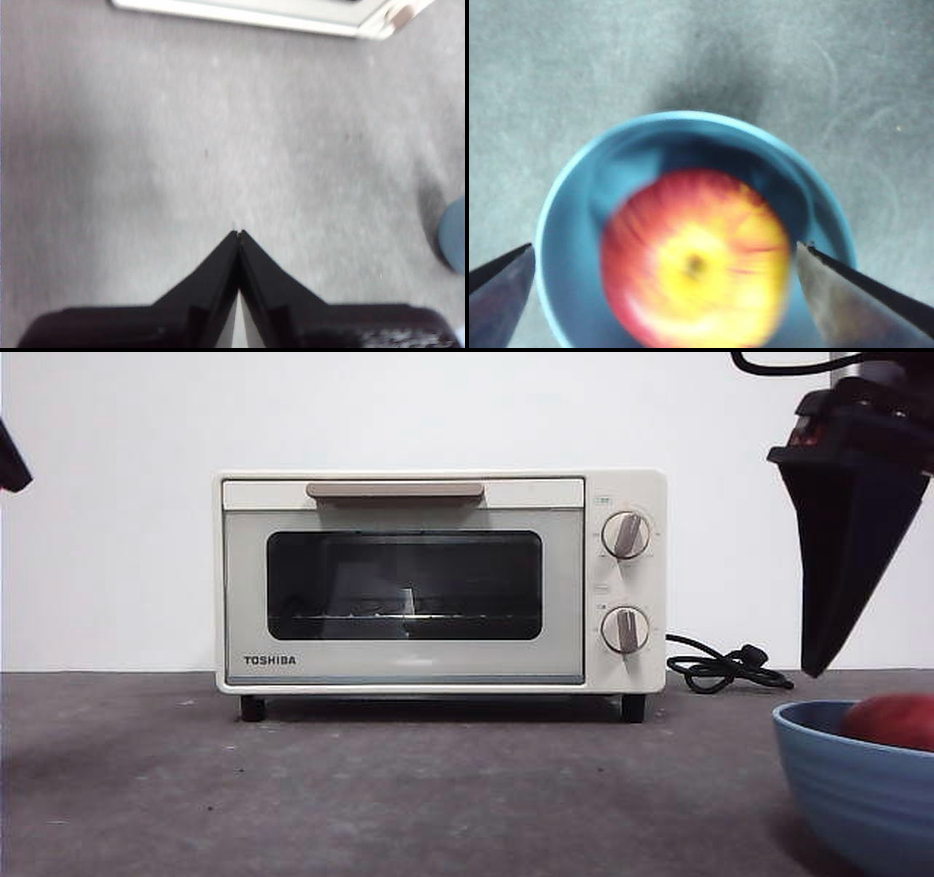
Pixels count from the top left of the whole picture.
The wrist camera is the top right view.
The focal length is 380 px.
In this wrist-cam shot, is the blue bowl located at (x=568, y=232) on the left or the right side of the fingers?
left
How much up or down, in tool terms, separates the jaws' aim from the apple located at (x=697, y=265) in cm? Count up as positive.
-0.2
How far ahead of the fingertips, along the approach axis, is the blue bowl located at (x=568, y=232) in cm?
3.2
